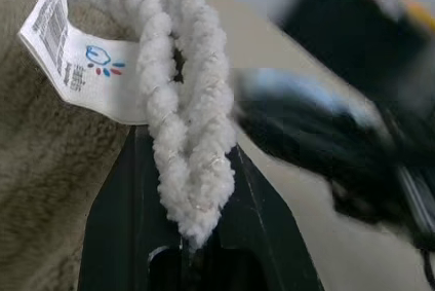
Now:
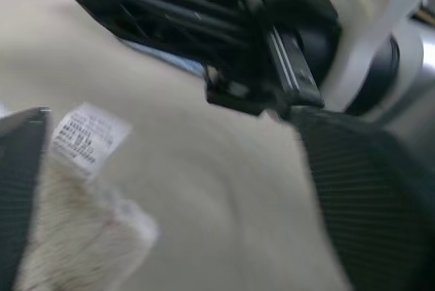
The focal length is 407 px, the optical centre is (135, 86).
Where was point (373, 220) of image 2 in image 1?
on the gripper
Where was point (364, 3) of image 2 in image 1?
out of view
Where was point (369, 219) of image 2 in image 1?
on the gripper
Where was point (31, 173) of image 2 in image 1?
on the gripper
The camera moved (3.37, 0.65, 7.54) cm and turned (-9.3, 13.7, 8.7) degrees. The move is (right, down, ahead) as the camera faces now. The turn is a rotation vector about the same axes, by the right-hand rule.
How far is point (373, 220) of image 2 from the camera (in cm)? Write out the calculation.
Match in image 1: it moves with the camera, so can't triangulate
Depth ≈ 7.1 cm
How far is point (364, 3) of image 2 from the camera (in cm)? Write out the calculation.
Match in image 1: out of view, so can't triangulate
Depth ≈ 14.6 cm
